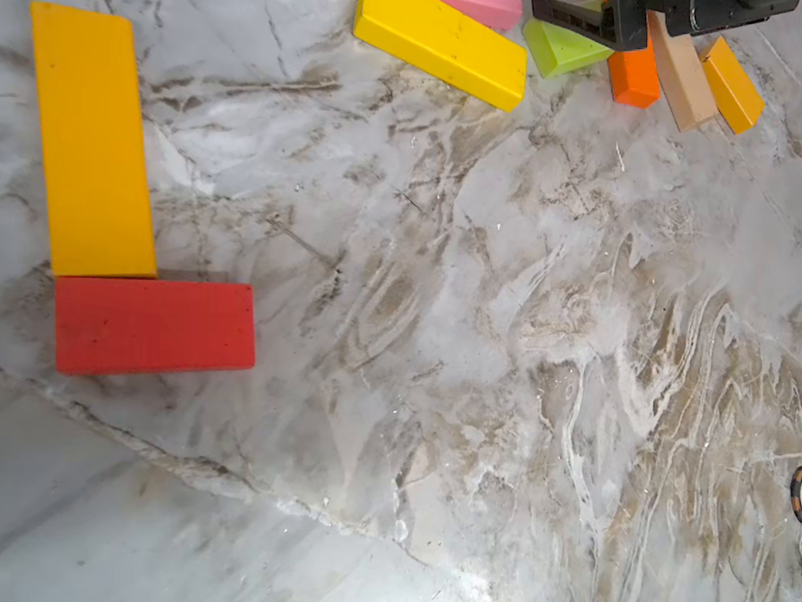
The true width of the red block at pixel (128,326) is 3 centimetres.
